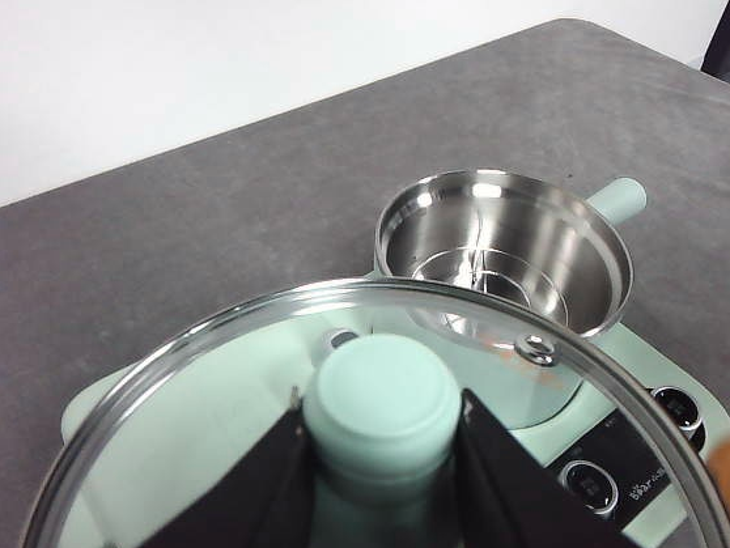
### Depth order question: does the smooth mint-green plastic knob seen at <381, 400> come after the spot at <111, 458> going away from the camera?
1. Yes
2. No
2

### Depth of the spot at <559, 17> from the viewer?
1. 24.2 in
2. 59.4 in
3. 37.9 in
3

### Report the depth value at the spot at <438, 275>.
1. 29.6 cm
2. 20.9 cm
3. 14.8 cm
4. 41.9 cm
4

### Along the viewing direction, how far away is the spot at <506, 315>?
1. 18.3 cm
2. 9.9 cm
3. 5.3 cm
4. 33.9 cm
1

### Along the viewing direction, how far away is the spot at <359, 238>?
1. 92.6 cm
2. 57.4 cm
2

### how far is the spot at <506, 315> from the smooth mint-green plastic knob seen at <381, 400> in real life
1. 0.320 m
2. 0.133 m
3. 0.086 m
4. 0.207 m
3

